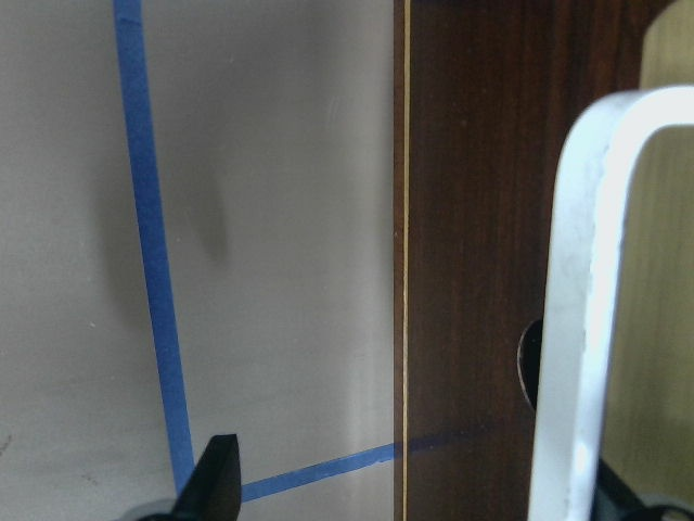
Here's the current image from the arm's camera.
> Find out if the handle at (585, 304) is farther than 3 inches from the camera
yes
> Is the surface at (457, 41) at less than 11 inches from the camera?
yes
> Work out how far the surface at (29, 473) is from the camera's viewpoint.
approx. 8.5 inches
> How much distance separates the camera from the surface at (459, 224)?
approx. 8.4 inches
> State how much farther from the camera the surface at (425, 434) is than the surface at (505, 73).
approx. 3.0 inches
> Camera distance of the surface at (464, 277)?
approx. 8.4 inches
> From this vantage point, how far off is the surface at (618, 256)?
approx. 4.1 inches
